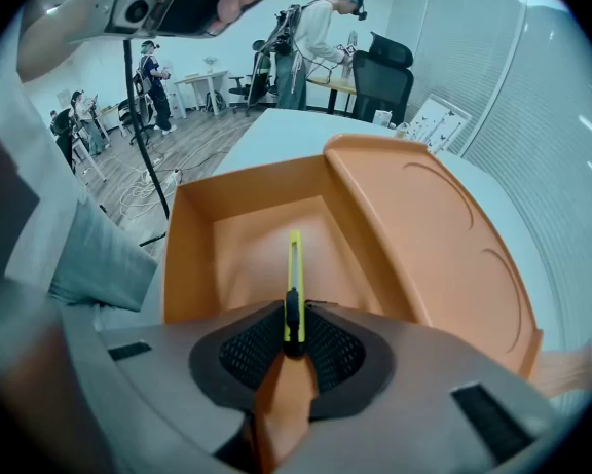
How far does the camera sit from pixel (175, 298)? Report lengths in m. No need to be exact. 0.07 m
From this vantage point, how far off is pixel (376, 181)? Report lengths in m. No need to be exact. 0.11 m
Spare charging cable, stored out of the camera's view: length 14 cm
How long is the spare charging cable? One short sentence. The spare charging cable is 14 cm long.
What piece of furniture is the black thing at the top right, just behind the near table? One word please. Chair
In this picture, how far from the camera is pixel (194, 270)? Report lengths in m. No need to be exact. 0.10 m
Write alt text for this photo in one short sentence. A gripper holds a slim yellow-green tool over an open orange box, with people working in the room behind.
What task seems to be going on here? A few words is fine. Placing a yellow-green tool in a box
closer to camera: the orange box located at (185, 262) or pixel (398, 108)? the orange box located at (185, 262)
